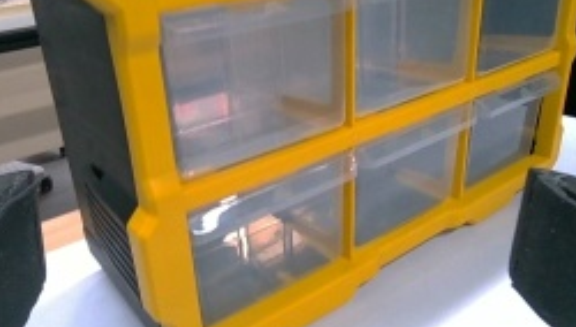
What's the camera's distance to pixel column 402, row 217? Use centimetres. Round it.
33 cm.
Give me the depth of pixel column 404, row 261. Use centimetres. Round it.
35 cm.
How far is pixel column 390, row 203 from me, looking through this camera? Use centimetres. Round it.
32 cm.
Pixel column 302, row 261 — depth? Use centimetres. Round it.
29 cm.
I'd like the distance from the camera to pixel column 335, row 238. Use centimetres. Round it.
30 cm.
